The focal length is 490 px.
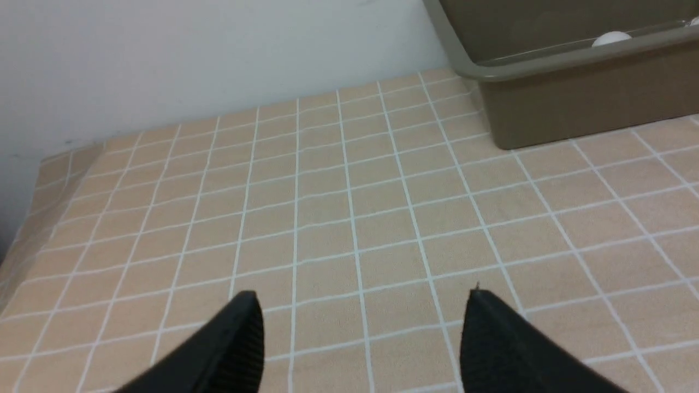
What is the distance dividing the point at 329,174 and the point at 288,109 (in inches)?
5.75

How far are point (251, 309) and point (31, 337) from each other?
0.354m

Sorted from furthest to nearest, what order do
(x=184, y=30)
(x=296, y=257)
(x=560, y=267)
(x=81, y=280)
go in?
(x=184, y=30) → (x=81, y=280) → (x=296, y=257) → (x=560, y=267)

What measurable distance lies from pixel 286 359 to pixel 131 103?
412mm

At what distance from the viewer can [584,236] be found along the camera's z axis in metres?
0.344

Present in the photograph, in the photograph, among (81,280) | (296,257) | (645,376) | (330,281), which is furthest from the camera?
(81,280)

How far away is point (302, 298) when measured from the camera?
0.349m

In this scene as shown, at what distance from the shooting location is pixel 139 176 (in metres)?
0.518

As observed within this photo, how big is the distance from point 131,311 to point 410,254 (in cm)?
21.3

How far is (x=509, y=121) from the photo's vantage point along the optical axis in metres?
0.402

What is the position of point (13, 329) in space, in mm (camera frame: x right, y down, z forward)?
(-261, 98, 380)

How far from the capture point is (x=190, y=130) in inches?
22.57

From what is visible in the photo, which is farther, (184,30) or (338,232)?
(184,30)

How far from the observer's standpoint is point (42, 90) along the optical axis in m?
0.569

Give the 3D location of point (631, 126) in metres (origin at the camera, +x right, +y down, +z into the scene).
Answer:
(0.238, -0.065, 0.422)

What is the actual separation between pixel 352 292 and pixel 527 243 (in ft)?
0.419

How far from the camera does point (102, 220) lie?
0.468 meters

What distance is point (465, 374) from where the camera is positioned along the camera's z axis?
0.375ft

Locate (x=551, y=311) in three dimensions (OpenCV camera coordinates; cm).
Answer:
(12.2, 6.7, 30.3)

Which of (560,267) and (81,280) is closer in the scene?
(560,267)

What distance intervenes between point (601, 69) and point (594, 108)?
4.2 cm

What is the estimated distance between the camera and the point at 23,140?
0.608 m

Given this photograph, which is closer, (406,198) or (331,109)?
(406,198)
